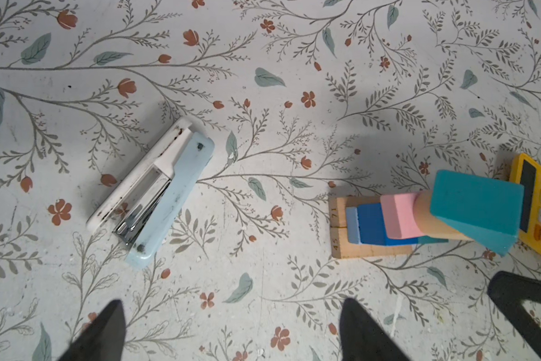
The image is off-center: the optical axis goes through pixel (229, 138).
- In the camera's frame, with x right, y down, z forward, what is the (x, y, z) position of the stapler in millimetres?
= [-64, 44, 220]
